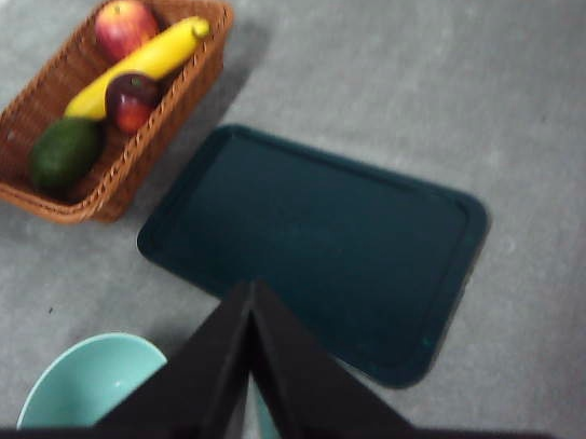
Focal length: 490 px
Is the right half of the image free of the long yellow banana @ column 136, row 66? Yes
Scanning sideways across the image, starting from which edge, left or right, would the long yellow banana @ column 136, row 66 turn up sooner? Left
